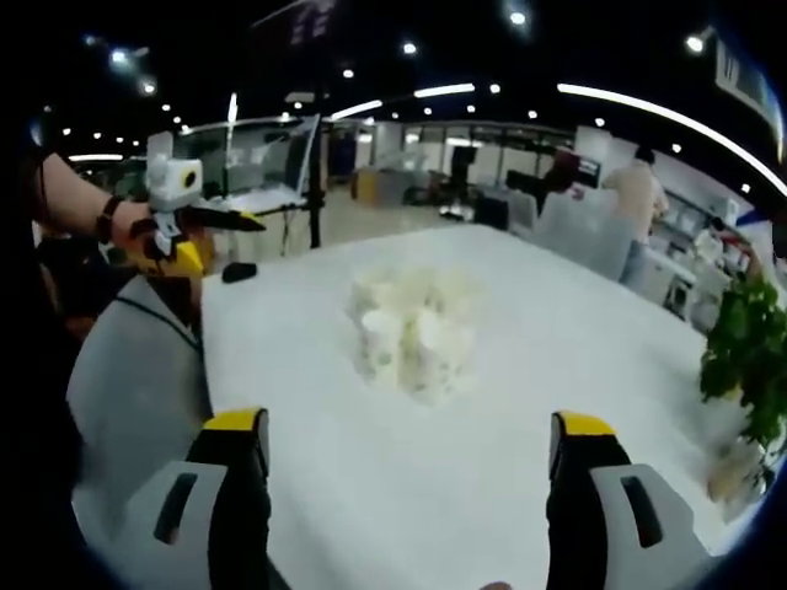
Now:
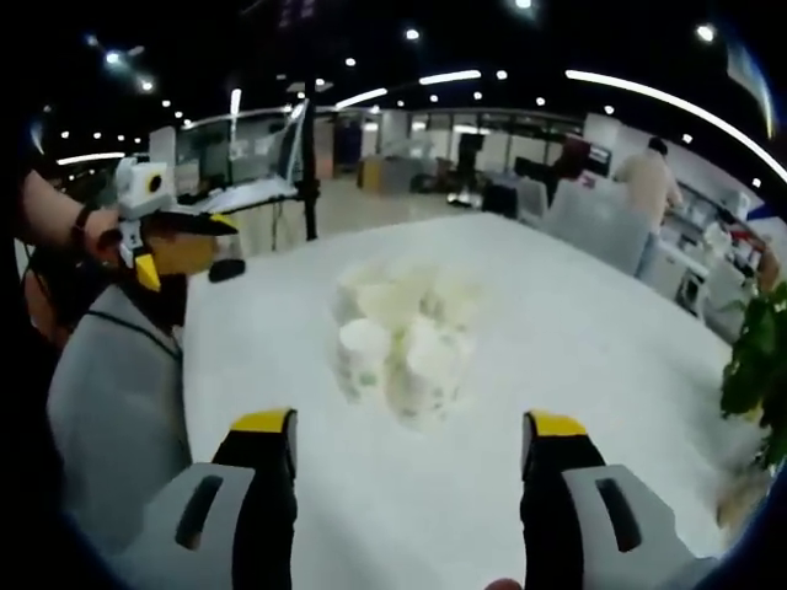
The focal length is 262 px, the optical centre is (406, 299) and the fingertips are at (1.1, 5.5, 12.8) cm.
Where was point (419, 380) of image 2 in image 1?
[427, 362]
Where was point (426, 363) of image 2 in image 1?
[432, 347]
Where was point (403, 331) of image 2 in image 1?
[412, 321]
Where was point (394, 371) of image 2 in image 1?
[404, 355]
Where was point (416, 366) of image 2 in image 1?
[424, 350]
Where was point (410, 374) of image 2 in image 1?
[419, 357]
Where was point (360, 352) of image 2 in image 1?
[380, 333]
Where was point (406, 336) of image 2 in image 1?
[414, 325]
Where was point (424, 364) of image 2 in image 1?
[431, 348]
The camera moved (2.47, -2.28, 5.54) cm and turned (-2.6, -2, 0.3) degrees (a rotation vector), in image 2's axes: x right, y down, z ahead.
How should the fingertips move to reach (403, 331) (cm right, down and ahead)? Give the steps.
Same point in image 1: (412, 321)
Lens distortion: small
With the camera's turn undone = (412, 321) rotated by (2.6, 2, -0.3) degrees = (421, 309)
Parallax in y = 309 − 331 = -22 px
Pixels from centre = 309 − 299 = 10 px
Depth = (focal length × move down − pixels from centre × move ahead) ÷ parallax = (262 × (-2.28) − 10 × 5.54) ÷ (-22) = (-597.36 − 55.4) ÷ (-22) = -652.76 ÷ (-22) = 29.7 cm
Right of the camera = (x − centre x) × depth ÷ focal length = (403 − 406) × 29.7 ÷ 262 = -0.3 cm
Down from the camera = (y − centre y) × depth ÷ focal length = (331 − 299) × 29.7 ÷ 262 = 3.6 cm
Offset = (right, down, depth) − fingertips = (-0.3, 3.6, 29.7) − (1.1, 5.5, 12.8) = (-1.4, -1.9, 16.9) cm
If I closed now, would that point be between the fingertips? no
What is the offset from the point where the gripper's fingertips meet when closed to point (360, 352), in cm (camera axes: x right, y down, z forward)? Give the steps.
Same point in image 1: (380, 333)
Lens distortion: small
With the camera's turn undone = (380, 333) rotated by (2.6, 2, -0.3) degrees = (389, 321)
Parallax in y = 321 − 352 = -31 px
Pixels from centre = 321 − 299 = 22 px
Depth = (focal length × move down − pixels from centre × move ahead) ÷ parallax = (262 × (-2.28) − 22 × 5.54) ÷ (-31) = (-597.36 − 121.88) ÷ (-31) = -719.24 ÷ (-31) = 23.2 cm
Right of the camera ≈ -4.2 cm
Down from the camera ≈ 4.8 cm
Offset = (right, down, depth) − fingertips = (-4.2, 4.8, 23.2) − (1.1, 5.5, 12.8) = (-5.3, -0.7, 10.4) cm
If I closed now, would that point be between the fingertips? no
